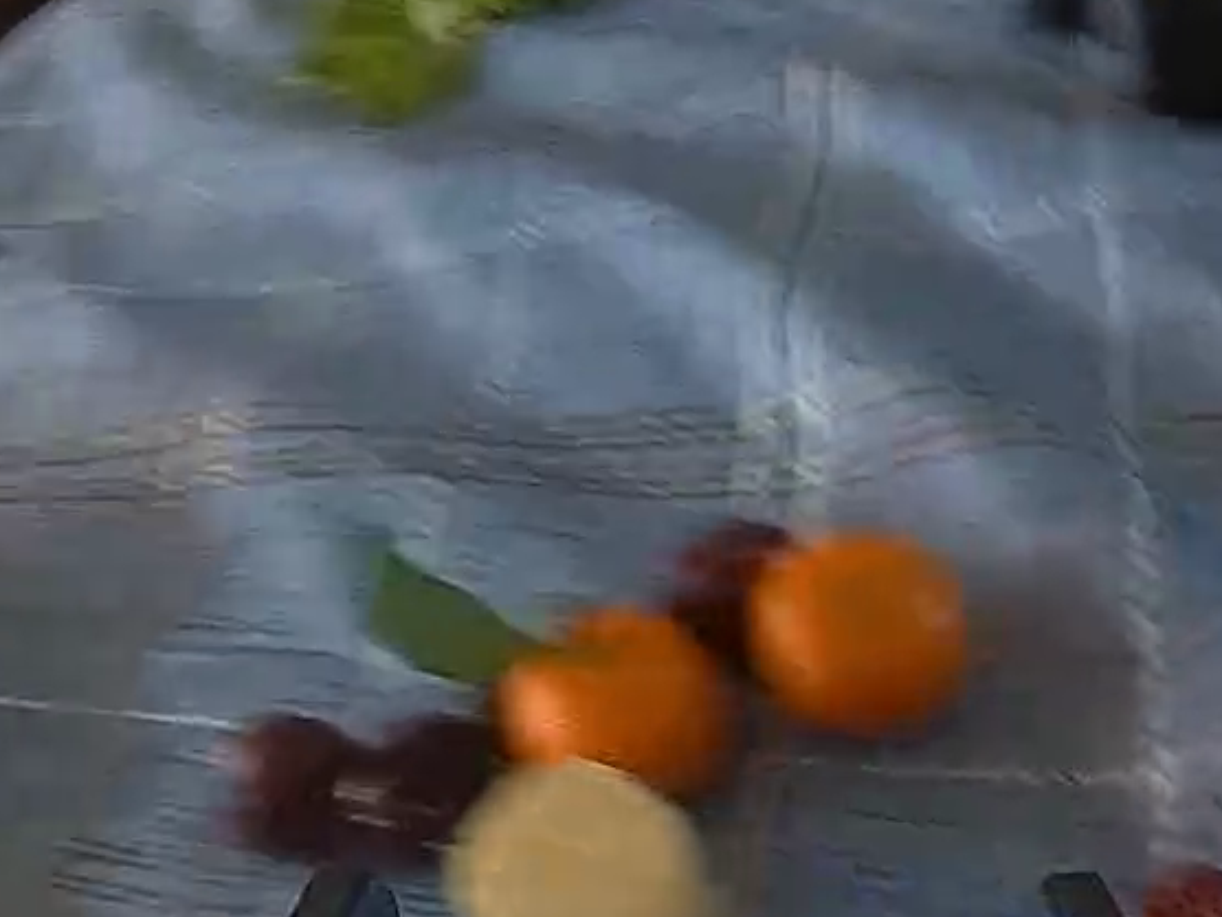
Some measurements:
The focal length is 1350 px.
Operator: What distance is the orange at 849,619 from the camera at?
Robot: 8.8 in
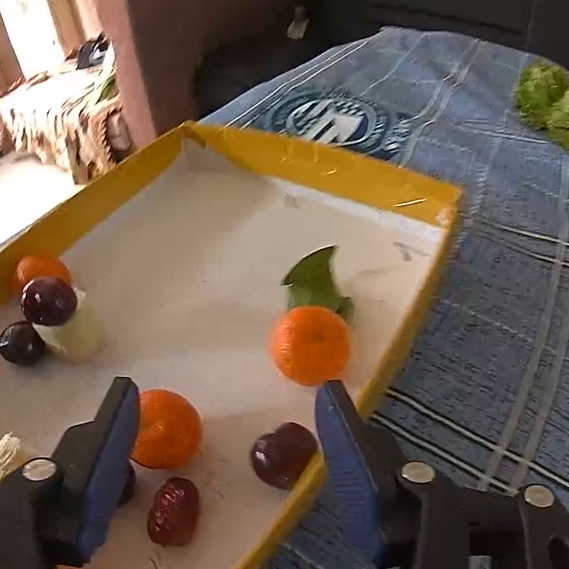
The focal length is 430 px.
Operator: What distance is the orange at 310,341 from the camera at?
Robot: 7.2 in
